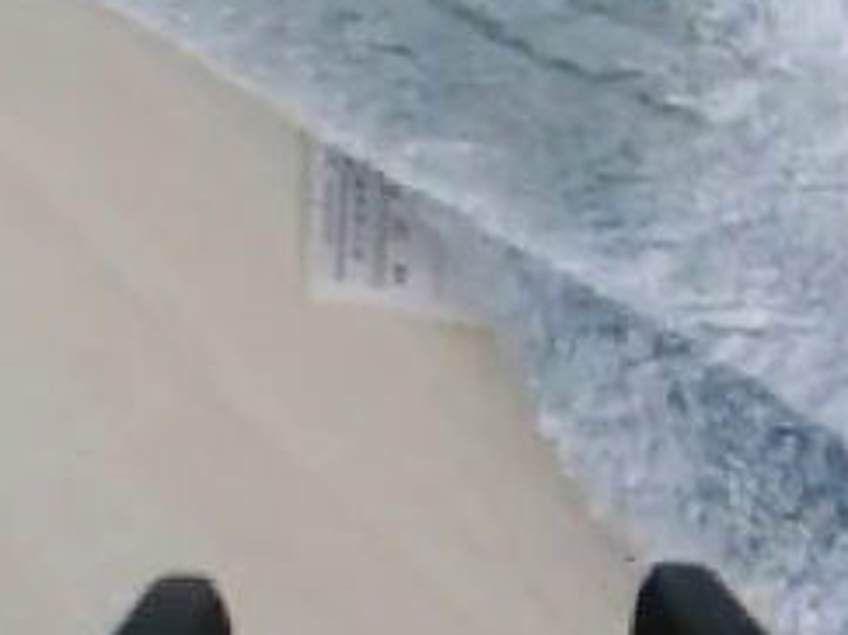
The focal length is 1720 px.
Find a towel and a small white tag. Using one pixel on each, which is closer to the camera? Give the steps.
Towel: pixel (720, 172), depth: about 18.9 cm
Small white tag: pixel (364, 221), depth: about 21.0 cm
Comparison: 18.9 < 21.0
Answer: towel
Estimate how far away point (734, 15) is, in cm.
18.7
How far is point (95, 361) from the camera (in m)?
0.23
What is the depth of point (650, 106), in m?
0.19
